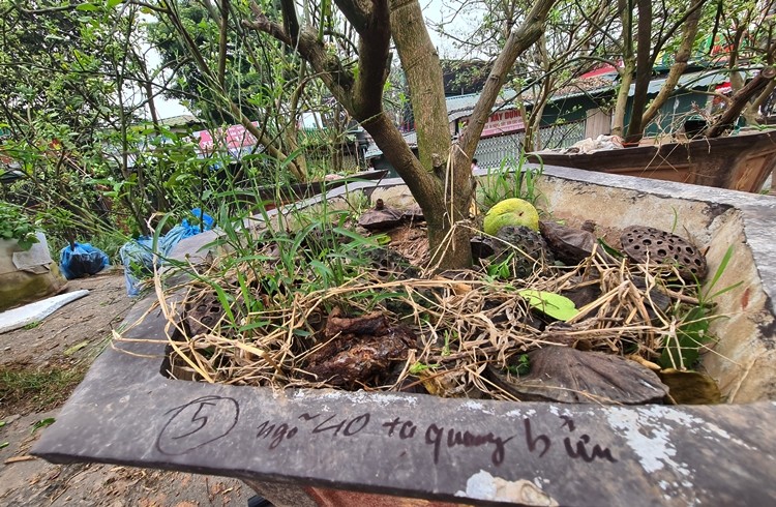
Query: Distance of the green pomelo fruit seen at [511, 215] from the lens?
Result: Roughly 31.1 inches
